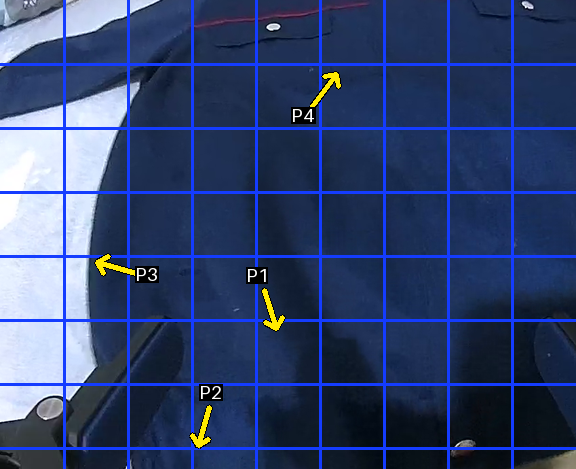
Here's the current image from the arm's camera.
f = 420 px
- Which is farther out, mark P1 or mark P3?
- mark P3
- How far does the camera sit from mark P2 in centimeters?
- 19.7 cm
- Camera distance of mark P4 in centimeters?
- 32.5 cm
